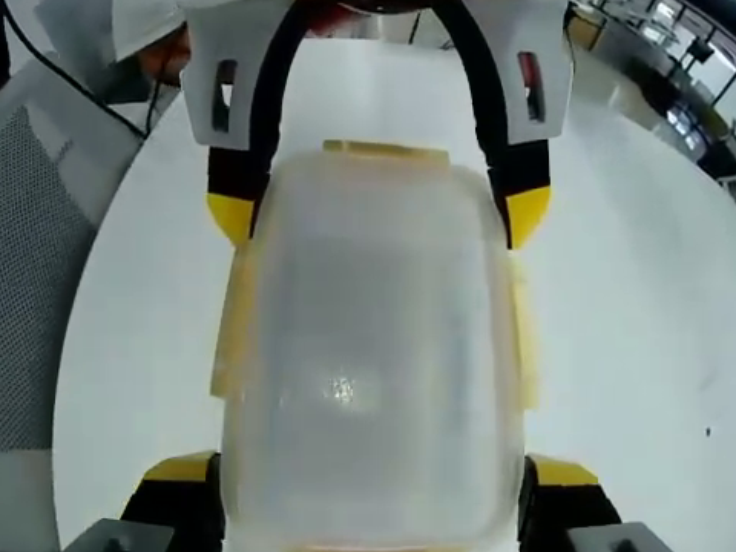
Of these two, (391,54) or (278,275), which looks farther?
(391,54)

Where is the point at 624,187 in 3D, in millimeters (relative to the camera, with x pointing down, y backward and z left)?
(-117, -288, -303)

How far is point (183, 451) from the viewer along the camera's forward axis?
0.472 feet

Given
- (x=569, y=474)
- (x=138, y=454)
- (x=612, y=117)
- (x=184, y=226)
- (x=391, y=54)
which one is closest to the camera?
(x=569, y=474)

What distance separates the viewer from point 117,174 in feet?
0.78

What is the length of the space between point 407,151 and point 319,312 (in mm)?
122

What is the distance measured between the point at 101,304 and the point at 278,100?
0.20 meters

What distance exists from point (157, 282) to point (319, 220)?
0.395 ft

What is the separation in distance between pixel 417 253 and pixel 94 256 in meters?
0.25

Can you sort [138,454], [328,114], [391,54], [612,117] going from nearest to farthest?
1. [138,454]
2. [328,114]
3. [391,54]
4. [612,117]

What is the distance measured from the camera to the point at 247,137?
96mm

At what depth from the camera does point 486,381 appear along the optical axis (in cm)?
15.5

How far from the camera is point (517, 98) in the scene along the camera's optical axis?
84mm

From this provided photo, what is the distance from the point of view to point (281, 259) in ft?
0.58

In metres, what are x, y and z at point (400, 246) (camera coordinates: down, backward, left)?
(-0.017, -0.185, -0.019)

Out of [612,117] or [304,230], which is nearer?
[304,230]

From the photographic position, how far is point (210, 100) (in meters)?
0.08

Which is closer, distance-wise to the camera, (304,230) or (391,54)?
(304,230)

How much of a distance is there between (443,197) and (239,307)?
0.456ft

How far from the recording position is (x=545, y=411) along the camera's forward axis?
0.17 m

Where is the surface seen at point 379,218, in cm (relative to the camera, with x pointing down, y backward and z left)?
(-3.4, -19.1, -0.7)

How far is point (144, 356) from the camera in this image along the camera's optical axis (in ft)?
0.55
